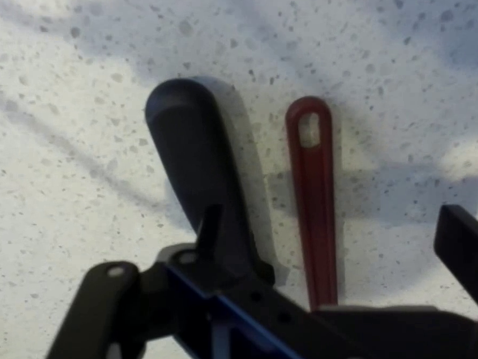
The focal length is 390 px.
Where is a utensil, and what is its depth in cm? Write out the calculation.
Pixel: (311, 211)
Edges: (296, 204), (334, 200)
Size in the image = sqrt((334 - 296)**2 + (204 - 200)**2) = 38 px
Real size ~ 1.8 cm
Depth = focal length * real size / size in the image = 390 * 1.8 / 38 = 18.5 cm
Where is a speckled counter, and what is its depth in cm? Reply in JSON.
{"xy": [26, 211], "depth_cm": 19.4}
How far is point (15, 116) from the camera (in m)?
0.165
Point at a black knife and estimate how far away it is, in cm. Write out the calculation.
Pixel: (195, 152)
Edges: (176, 197), (238, 176)
Size in the image = sqrt((238 - 176)**2 + (197 - 176)**2) = 65 px
Real size ~ 2.8 cm
Depth = focal length * real size / size in the image = 390 * 2.8 / 65 = 16.8 cm
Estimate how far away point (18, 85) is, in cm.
15.7
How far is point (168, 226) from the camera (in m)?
0.204
